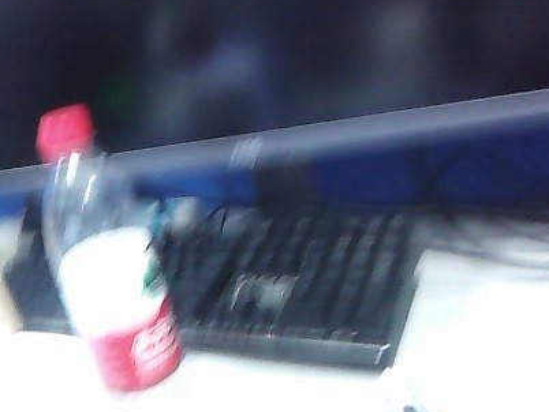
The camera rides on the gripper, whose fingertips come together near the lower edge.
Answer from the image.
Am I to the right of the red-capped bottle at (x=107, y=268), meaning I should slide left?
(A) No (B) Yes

(B)

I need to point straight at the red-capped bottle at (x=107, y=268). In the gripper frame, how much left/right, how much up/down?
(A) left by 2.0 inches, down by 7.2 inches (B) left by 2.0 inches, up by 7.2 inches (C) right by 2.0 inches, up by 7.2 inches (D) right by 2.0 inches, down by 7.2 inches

(A)

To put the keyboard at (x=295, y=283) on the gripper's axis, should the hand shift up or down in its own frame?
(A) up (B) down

(B)

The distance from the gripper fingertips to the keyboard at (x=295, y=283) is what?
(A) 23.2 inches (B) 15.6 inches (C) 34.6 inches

(B)

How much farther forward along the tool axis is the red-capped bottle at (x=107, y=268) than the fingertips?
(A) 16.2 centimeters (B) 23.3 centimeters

(B)

